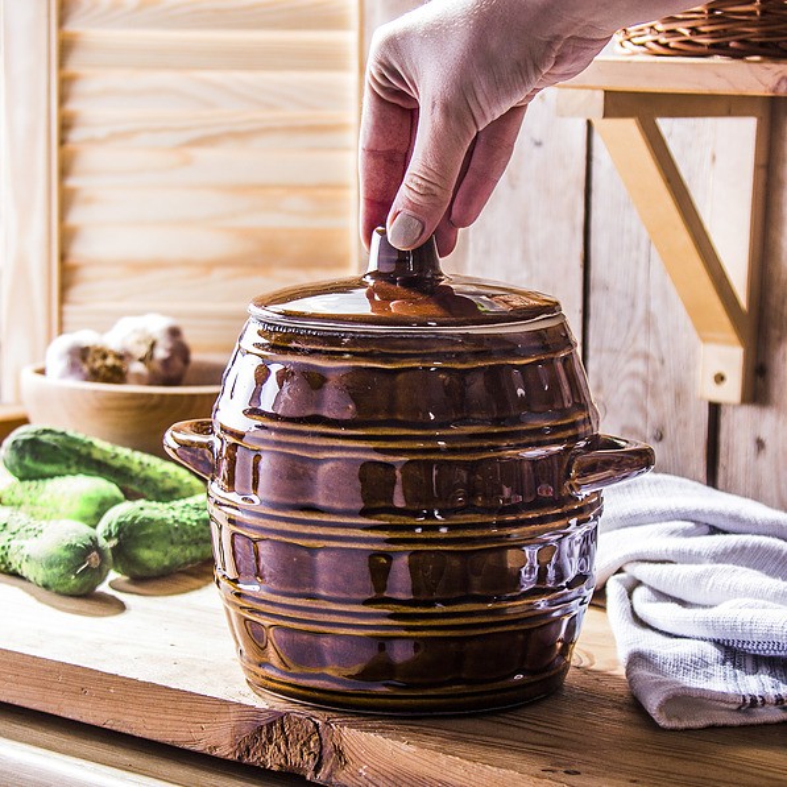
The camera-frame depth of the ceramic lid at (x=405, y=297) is 98.2 cm.
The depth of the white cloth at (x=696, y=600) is 111.6 cm.
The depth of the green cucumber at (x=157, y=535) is 119.7 cm.
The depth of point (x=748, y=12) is 112.0 cm.
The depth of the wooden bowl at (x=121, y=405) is 139.8 cm.
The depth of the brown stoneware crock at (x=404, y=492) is 95.4 cm.
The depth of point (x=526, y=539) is 97.2 cm.
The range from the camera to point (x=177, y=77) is 155.2 cm.
